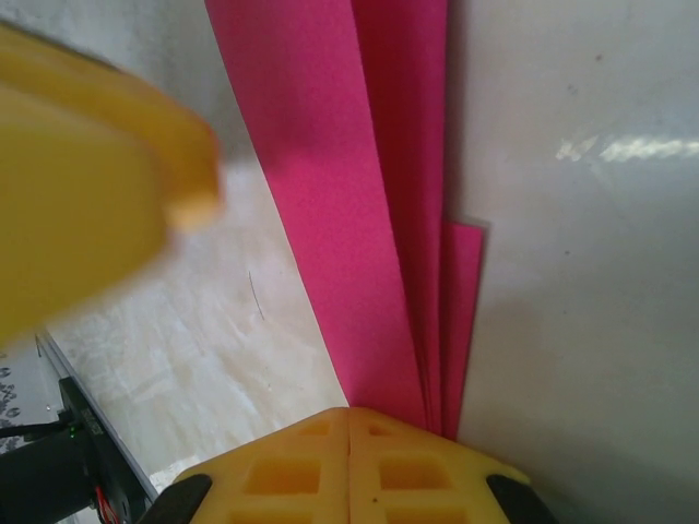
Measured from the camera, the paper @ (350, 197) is 8cm away.
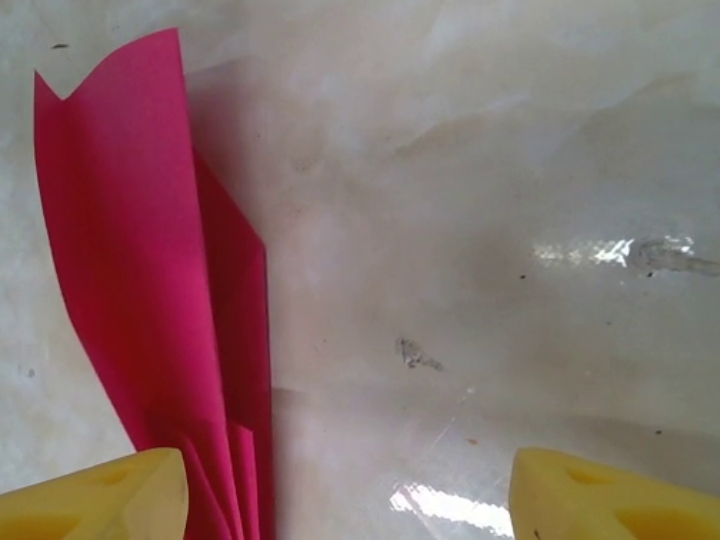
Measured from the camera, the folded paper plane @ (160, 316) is 14cm away.
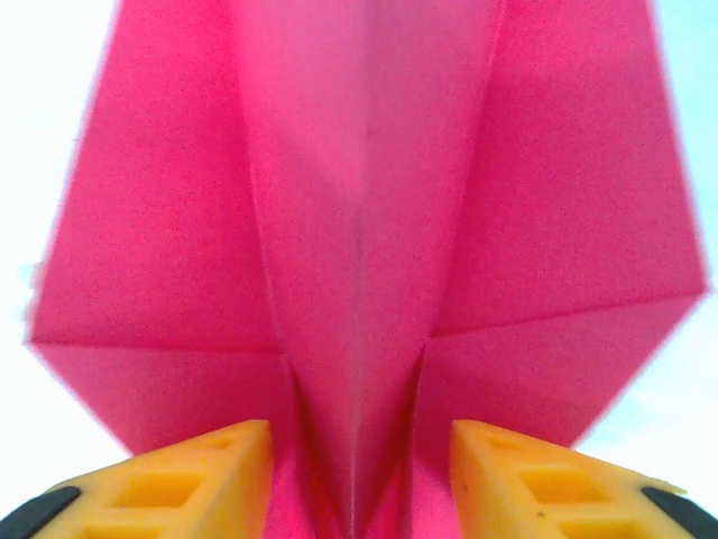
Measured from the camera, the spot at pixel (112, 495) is 6cm away.
